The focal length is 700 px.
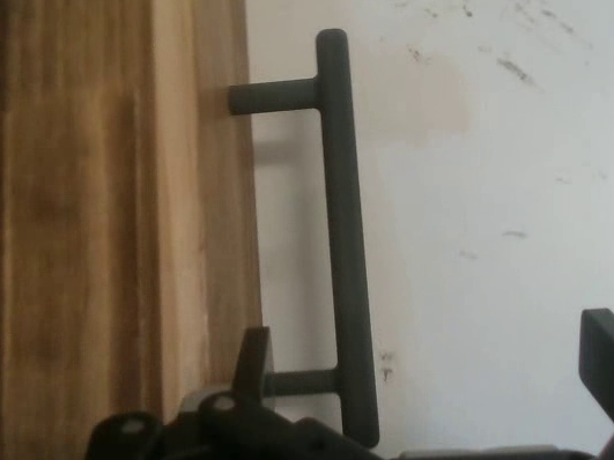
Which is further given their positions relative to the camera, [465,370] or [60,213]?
[465,370]

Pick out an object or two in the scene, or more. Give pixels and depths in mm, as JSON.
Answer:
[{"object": "handle", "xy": [344, 245], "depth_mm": 295}]

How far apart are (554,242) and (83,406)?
9.28 inches

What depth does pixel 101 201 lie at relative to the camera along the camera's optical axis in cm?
24.0

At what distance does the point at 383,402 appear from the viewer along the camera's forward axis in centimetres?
35.0

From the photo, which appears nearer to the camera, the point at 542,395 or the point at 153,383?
the point at 153,383

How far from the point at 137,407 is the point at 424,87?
228mm

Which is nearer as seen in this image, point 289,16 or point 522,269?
point 522,269

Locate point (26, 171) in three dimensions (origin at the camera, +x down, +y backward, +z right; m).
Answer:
(-0.021, -0.245, -0.098)

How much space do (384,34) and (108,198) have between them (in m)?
0.202

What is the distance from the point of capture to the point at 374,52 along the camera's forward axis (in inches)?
14.92

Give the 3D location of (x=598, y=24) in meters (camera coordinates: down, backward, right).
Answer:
(-0.106, -0.365, 0.150)

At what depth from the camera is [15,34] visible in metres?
0.254

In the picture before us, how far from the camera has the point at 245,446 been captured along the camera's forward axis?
0.115 metres

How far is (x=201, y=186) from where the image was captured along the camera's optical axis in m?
0.260

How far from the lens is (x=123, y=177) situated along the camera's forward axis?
0.241 m

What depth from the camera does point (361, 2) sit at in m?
0.384

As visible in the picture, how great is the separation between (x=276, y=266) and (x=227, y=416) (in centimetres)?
24.5
